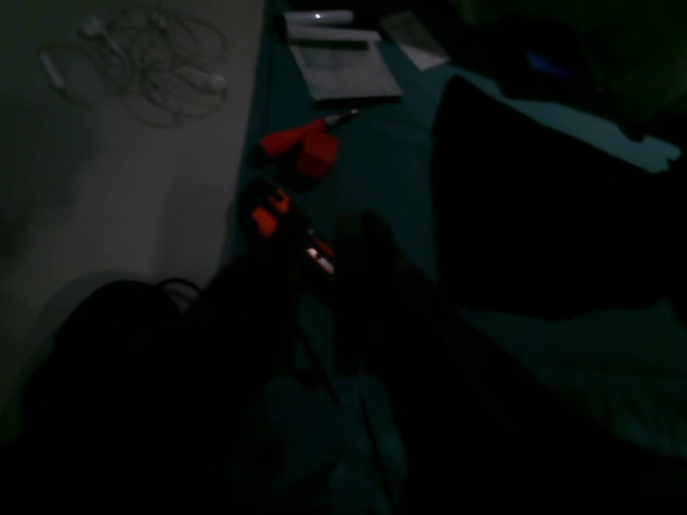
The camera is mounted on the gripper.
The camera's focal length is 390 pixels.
what depth is the surface at (650, 111) at
Give it in cm. No need to be exact. Say it as you would aloud.
Answer: fifty-nine centimetres
Please report the distance between the lens and the surface at (49, 340). Give it in cm. No need to be exact. Say it as you would aloud.
Answer: twenty-two centimetres
How far back is the surface at (255, 106) relative to the surface at (65, 178), as seen by the camera? Give it in cm. No need to be exact. Say it as you would aloud.
Answer: nine centimetres
